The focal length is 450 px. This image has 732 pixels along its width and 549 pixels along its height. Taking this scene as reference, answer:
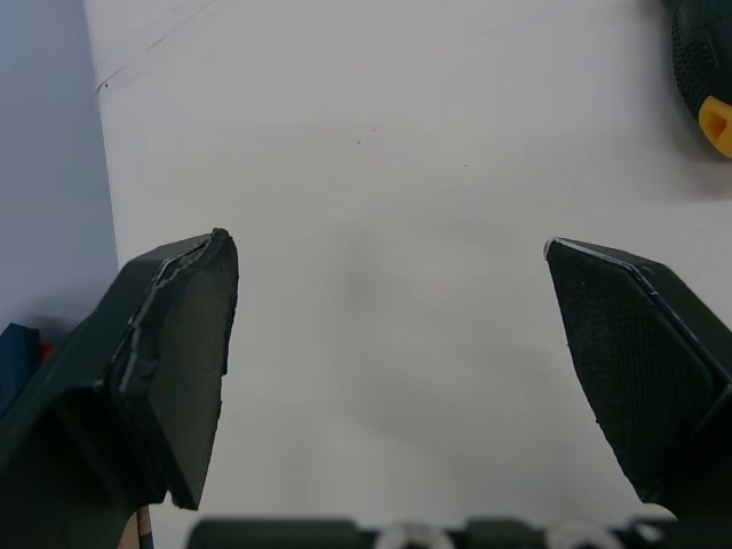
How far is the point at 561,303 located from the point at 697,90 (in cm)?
10.1

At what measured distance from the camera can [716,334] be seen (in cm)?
6.0

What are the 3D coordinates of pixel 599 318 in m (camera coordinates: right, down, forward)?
(0.041, 0.008, 0.078)

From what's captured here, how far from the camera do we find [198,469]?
0.231 ft

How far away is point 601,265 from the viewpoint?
0.253 feet

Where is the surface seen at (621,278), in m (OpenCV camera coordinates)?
(0.041, 0.001, 0.071)

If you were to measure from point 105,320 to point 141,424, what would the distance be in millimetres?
15

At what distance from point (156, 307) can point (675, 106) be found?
16.4 cm

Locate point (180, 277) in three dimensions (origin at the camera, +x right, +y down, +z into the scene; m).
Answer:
(-0.028, 0.000, 0.068)

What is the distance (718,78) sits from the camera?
0.441 feet

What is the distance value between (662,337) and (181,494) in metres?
0.073

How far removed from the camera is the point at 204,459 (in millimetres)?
74

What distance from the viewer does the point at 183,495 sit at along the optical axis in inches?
2.60

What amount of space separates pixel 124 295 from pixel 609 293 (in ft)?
0.249

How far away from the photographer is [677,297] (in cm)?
6.5

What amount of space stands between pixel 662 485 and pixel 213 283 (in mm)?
77

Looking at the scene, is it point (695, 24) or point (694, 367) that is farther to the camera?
point (695, 24)

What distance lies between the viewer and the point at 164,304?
0.205ft

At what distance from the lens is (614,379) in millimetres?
74

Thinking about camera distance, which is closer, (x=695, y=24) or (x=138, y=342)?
(x=138, y=342)
